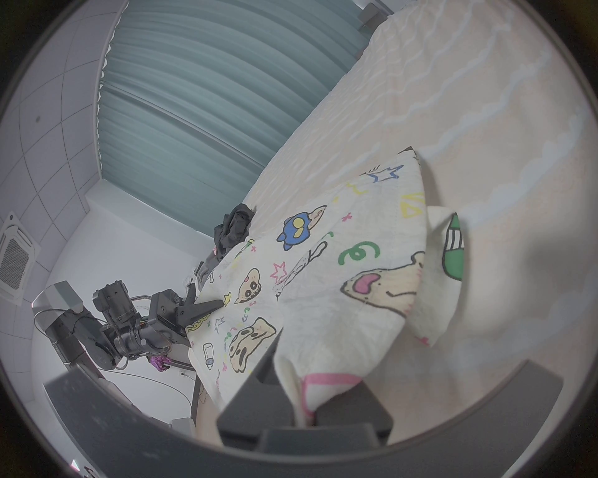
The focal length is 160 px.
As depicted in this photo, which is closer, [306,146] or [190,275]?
[306,146]

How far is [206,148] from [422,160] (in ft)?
6.11

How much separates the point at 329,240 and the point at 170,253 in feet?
9.14

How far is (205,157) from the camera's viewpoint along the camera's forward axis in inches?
57.50

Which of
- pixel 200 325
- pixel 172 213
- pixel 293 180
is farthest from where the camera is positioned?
pixel 172 213

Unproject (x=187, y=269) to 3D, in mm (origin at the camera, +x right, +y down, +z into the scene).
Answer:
(-1720, 466, 2185)

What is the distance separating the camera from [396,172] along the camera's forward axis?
4.71 inches

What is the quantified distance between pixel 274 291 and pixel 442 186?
0.622ft

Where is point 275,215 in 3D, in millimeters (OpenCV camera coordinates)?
(-57, -59, 397)

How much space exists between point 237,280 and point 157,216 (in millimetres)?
2873

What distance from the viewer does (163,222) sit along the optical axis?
2.10m

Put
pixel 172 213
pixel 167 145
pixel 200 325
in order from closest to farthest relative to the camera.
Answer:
pixel 200 325, pixel 167 145, pixel 172 213

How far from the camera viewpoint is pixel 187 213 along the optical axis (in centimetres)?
211.4

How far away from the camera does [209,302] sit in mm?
226

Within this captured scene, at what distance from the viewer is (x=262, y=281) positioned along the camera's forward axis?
0.642 feet

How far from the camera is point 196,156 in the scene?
1449 millimetres

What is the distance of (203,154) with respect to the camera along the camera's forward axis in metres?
1.44

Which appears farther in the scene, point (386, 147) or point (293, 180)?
point (293, 180)

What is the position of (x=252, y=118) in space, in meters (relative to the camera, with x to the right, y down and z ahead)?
(-0.415, -1.087, 1.206)

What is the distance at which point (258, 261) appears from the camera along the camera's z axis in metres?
0.21

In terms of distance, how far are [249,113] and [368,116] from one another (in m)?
1.42

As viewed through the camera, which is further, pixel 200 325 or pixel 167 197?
pixel 167 197

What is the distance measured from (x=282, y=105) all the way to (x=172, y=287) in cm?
265.4
